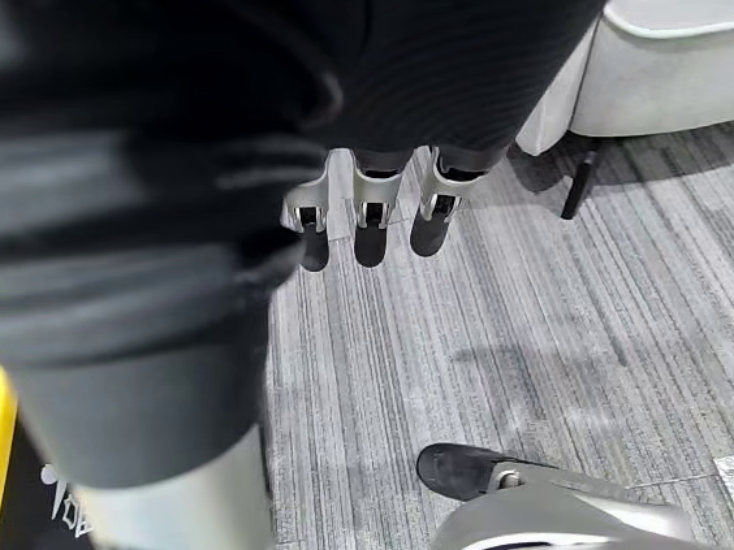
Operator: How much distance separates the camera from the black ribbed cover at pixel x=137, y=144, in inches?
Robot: About 1.6 in.
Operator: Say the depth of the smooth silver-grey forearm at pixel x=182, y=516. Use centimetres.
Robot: About 4.9 cm.
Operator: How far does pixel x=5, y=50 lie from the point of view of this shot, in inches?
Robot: About 1.3 in.
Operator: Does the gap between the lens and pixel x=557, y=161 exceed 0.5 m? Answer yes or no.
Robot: Yes.
